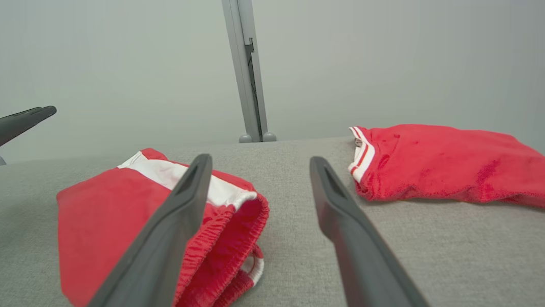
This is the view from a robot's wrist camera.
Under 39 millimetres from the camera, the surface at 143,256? No.
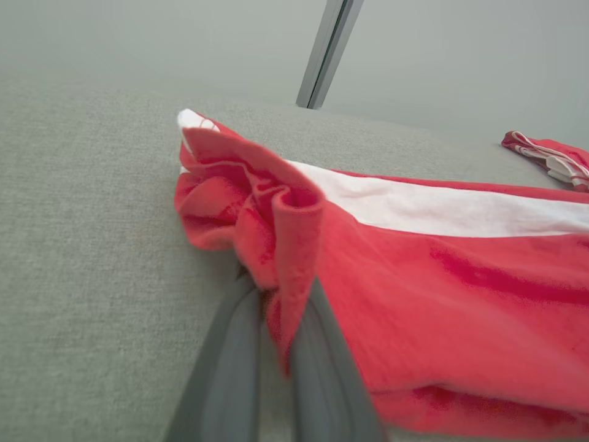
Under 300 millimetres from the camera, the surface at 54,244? Yes.
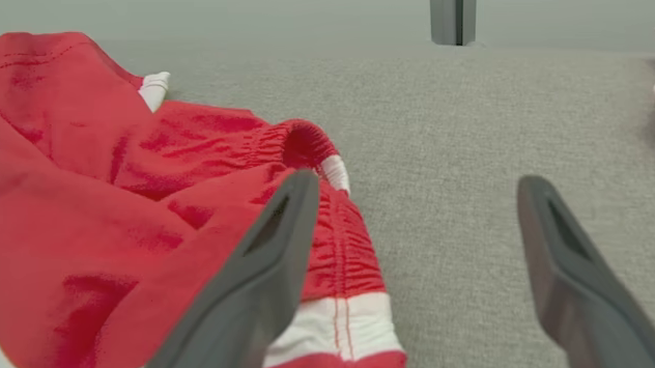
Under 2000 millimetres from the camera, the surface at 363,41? Yes.
